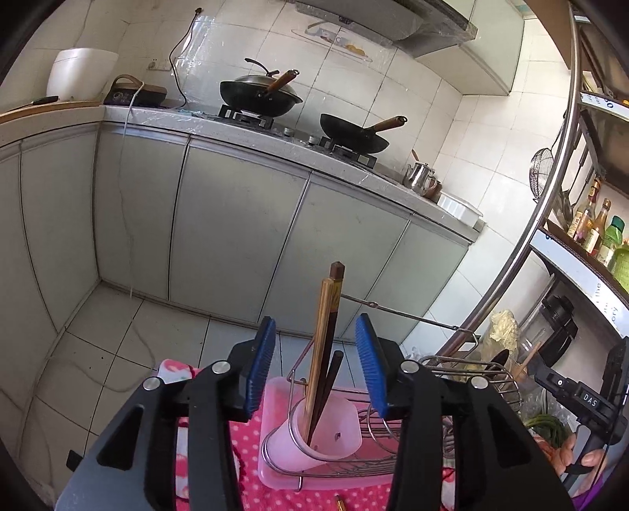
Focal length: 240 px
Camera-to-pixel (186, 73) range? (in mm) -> 826 mm
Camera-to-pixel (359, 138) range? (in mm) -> 821 mm
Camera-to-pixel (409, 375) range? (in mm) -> 73 mm
